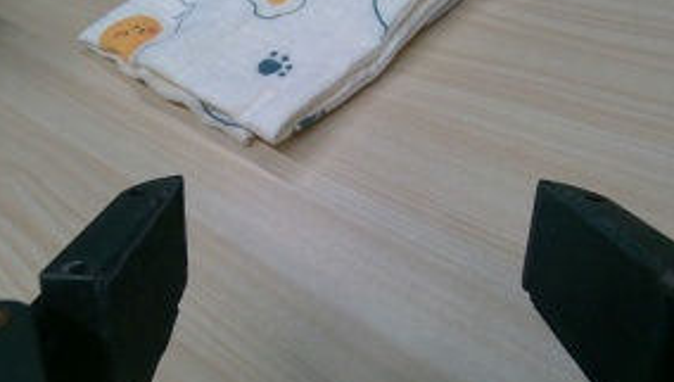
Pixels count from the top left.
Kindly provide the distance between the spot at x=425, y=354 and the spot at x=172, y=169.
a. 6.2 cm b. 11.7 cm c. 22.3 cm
b
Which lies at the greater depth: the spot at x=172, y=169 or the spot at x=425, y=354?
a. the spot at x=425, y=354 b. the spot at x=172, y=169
b
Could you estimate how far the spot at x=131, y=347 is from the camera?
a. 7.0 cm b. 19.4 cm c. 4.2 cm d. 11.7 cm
a
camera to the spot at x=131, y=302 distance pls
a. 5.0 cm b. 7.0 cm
b
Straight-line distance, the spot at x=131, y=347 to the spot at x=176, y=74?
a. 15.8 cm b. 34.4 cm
a
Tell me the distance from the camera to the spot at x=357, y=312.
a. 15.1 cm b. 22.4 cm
a
